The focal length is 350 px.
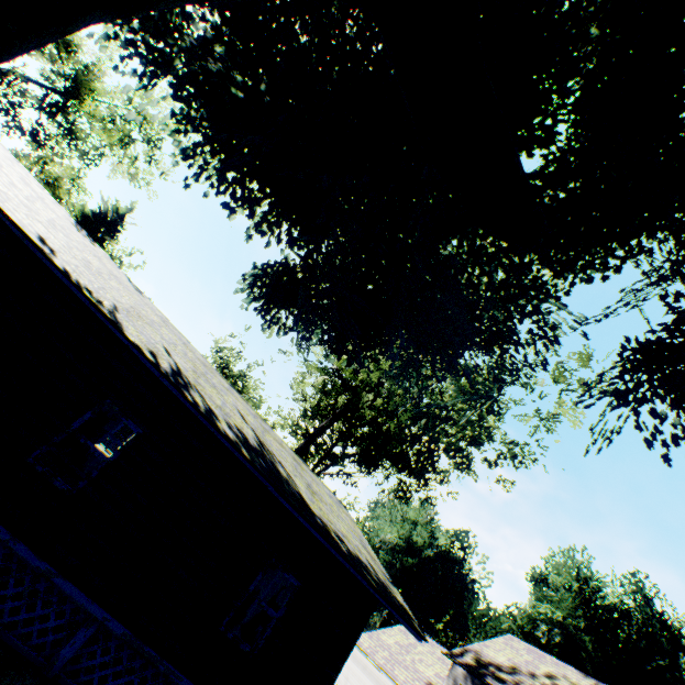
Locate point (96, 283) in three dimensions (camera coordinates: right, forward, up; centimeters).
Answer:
(-530, 752, 127)

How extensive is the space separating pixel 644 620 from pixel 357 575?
67.5 metres

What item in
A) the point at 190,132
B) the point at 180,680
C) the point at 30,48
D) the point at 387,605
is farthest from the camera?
the point at 190,132

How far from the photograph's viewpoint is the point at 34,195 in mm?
9433

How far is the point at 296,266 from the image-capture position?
10986 mm

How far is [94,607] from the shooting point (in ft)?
20.4

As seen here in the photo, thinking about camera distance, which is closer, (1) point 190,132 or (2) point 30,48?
(2) point 30,48

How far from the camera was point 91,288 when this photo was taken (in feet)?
22.4

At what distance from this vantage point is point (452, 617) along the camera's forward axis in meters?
67.9

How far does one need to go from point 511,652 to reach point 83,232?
36460 millimetres

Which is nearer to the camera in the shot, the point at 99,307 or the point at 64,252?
the point at 99,307

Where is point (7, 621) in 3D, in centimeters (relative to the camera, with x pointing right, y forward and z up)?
(-562, 580, -468)

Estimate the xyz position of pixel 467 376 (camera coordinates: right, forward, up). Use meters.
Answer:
(2.86, 8.08, -0.79)

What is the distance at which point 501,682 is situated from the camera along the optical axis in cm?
2213

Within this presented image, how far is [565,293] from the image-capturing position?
1038 cm

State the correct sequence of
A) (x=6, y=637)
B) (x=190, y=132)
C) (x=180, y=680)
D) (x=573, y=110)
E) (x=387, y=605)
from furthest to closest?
(x=190, y=132)
(x=573, y=110)
(x=387, y=605)
(x=180, y=680)
(x=6, y=637)

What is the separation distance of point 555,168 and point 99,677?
15285 mm

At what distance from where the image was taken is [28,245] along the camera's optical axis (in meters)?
6.05

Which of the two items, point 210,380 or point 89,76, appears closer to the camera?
point 210,380

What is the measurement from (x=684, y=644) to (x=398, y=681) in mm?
48083

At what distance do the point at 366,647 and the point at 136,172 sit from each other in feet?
136

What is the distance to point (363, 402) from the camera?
20417mm

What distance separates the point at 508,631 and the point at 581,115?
66.0 metres
